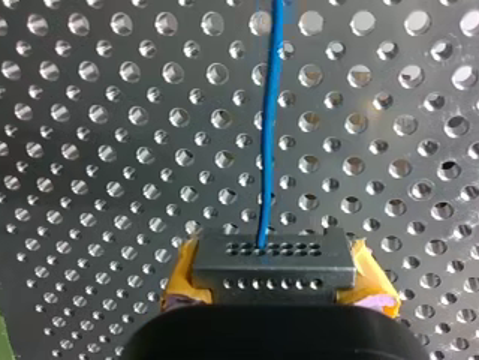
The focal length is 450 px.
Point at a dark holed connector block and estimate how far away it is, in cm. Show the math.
Pixel: (294, 272)
Edge pixels: (193, 267), (355, 267)
Apparent size = 355 − 193 = 162 px
Actual size ≈ 4.1 cm
Distance = focal length × actual size ÷ apparent size = 450 × 4.1 ÷ 162 = 11.4 cm
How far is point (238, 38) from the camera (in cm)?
18.5
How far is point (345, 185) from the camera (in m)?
0.207
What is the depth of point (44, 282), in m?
0.276
